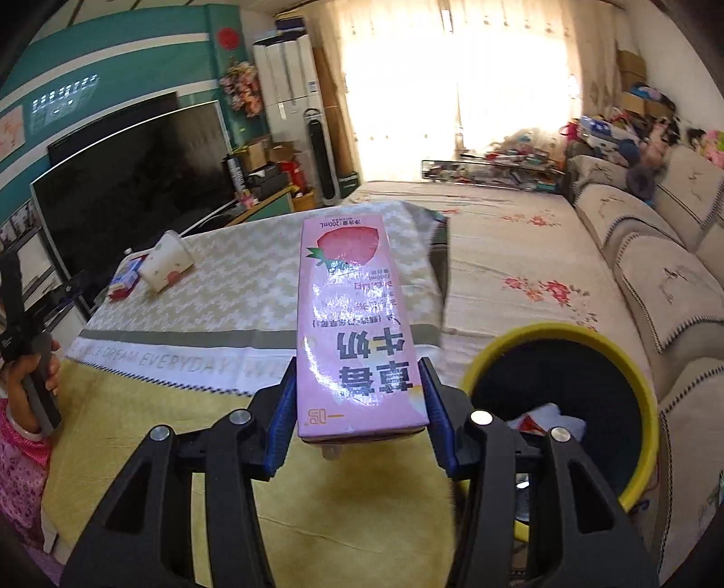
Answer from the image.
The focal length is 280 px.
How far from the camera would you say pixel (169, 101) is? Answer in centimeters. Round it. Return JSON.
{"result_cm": 122}
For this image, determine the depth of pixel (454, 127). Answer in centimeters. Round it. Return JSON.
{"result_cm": 213}
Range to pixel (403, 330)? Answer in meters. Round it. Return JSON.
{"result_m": 0.12}
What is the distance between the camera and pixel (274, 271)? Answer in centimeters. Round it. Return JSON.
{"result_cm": 35}
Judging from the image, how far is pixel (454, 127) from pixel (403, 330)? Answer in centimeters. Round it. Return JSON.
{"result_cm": 270}
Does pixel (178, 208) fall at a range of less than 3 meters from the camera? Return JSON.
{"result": true}
